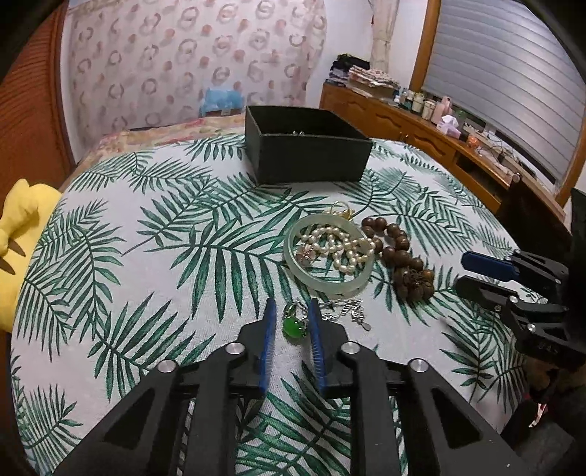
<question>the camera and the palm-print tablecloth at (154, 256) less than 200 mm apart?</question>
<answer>yes</answer>
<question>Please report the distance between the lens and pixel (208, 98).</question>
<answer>1545 mm</answer>
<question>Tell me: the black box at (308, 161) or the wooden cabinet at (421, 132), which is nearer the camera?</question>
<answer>the black box</answer>
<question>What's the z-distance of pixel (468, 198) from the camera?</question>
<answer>314 mm</answer>
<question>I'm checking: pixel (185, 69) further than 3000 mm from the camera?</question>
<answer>no</answer>
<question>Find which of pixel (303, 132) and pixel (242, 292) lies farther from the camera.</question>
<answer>pixel (303, 132)</answer>
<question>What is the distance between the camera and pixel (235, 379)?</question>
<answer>66 mm</answer>
